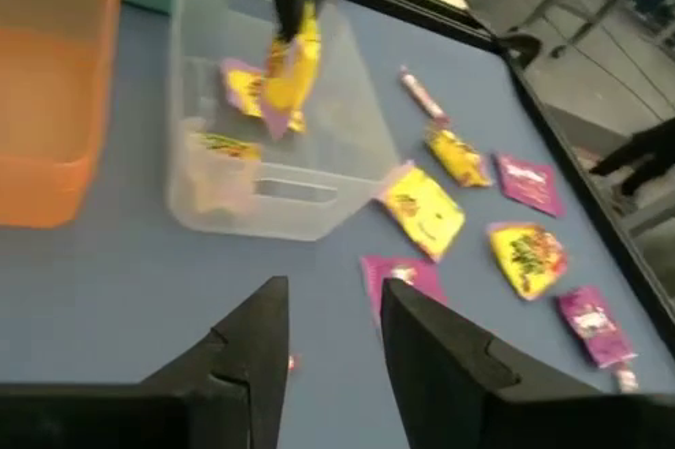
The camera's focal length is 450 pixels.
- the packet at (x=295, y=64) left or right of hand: left
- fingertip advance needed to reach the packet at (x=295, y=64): 18.7 cm
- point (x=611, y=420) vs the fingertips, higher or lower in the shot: lower
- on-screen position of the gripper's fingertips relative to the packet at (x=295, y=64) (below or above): below
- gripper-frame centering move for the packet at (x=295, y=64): left by 1.1 cm, up by 4.8 cm
